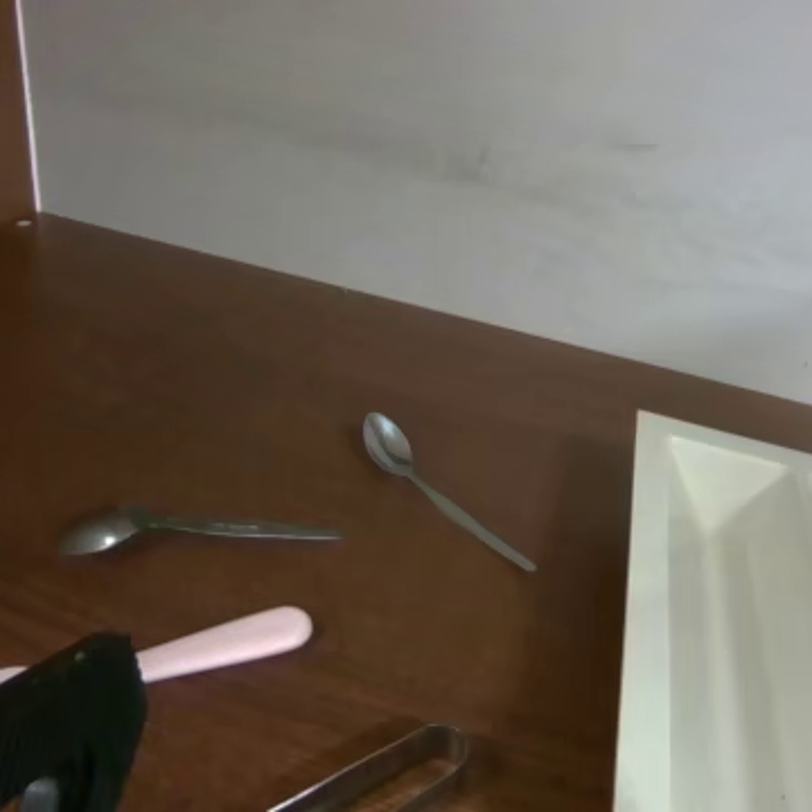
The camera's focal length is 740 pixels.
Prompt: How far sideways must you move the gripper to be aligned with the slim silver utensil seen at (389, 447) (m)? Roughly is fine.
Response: left by 0.06 m

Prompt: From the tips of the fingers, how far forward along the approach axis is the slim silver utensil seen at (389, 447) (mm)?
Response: 312 mm

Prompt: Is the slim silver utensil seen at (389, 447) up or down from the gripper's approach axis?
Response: down

